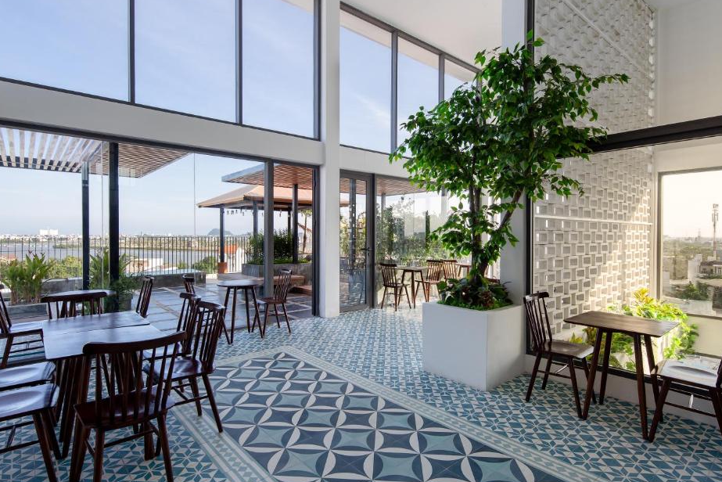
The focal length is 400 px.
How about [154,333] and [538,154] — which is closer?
[154,333]

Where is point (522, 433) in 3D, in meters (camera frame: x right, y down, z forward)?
(1.12, 1.34, 2.75)

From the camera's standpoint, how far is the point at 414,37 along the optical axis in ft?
24.5

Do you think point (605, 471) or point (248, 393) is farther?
point (248, 393)

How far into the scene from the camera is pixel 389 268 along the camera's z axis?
7072 millimetres

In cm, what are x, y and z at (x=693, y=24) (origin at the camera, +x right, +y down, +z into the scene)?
(469, -305, 559)

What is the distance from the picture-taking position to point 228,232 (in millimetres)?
5632

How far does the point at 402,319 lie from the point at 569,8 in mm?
4589

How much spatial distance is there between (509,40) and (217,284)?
15.1ft

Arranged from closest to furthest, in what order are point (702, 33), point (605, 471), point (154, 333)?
point (605, 471), point (154, 333), point (702, 33)

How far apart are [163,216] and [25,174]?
1367 millimetres

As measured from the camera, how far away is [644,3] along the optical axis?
5.70 meters

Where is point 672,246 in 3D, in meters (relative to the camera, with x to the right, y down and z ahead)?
(3.59, 0.06, 4.54)

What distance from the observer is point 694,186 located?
4283 millimetres

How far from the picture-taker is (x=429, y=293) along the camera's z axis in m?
7.63

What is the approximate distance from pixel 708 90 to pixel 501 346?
4926 millimetres

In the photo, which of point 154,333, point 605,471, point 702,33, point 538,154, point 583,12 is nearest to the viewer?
point 605,471

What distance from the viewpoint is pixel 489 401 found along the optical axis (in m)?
3.27

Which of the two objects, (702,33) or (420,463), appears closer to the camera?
(420,463)

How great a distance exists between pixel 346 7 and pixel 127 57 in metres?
3.46

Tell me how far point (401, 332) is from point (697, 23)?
5990 millimetres

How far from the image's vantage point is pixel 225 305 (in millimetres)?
5523

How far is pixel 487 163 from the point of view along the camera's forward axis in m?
3.63
